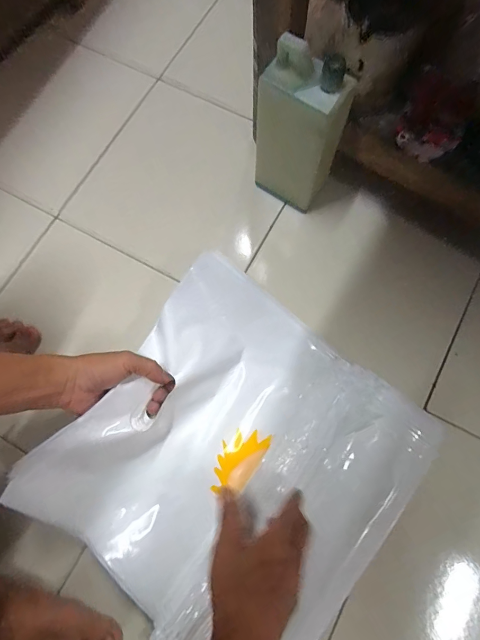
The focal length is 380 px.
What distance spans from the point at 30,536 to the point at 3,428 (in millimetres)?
137

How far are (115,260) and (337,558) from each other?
1.593 feet

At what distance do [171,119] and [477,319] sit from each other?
0.569 metres

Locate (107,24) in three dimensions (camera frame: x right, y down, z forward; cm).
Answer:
(-23.0, -51.1, 66.3)

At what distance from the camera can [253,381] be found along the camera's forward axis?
1.631ft

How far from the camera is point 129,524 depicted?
1.489ft

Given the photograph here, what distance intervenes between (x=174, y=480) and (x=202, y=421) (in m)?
0.078

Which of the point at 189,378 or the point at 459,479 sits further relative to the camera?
the point at 459,479

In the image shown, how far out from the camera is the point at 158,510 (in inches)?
18.29

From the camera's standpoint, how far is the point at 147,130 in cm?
62.6

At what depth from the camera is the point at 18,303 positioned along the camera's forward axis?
56.3 centimetres

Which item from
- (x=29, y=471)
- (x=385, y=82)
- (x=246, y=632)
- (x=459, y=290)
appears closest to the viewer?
(x=246, y=632)

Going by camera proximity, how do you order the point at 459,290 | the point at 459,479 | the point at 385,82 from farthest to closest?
the point at 459,479
the point at 459,290
the point at 385,82

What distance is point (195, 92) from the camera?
655mm

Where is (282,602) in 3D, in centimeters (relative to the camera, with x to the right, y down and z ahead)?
(3.5, 23.3, 31.6)

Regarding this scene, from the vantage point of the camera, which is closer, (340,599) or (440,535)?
(340,599)

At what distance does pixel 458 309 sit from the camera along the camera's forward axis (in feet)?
1.740

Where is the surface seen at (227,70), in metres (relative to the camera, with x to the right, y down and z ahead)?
(-0.023, -0.433, 0.664)

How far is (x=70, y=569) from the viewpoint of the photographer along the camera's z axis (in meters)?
0.462

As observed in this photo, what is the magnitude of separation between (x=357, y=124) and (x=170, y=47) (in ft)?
1.280

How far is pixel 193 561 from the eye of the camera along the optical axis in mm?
442

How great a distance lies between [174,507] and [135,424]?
0.124 m
